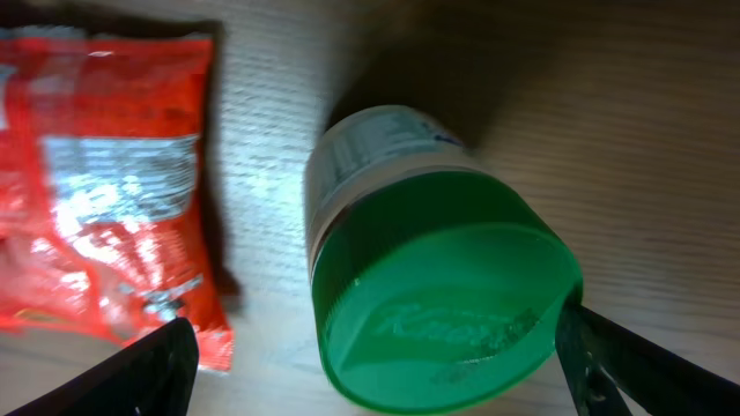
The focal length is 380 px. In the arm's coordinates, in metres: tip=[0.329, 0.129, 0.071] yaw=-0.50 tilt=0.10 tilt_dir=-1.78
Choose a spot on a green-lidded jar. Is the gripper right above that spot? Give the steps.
Green-lidded jar: pixel (445, 272)
Going straight down, the gripper lands at: (365, 344)
Error right in the picture ≈ 0.017 m
Error up in the picture ≈ 0.025 m
Picture right, in the arm's axes = (cos(yaw), sin(yaw)) = (cos(-0.50), sin(-0.50)) = (0.878, -0.479)
Picture up, in the arm's axes = (-sin(yaw), cos(yaw)) = (0.479, 0.878)
Move = error right * picture right + error up * picture up = 0.017 * (0.878, -0.479) + 0.025 * (0.479, 0.878) = (0.027, 0.014) m
Target = tip + move = (0.329, 0.129) + (0.027, 0.014) = (0.356, 0.143) m
Length of the move = sqrt(0.027^2 + 0.014^2) = 0.030 m
Lined up (within 0.02 m)? 0.030 >= 0.02, so no
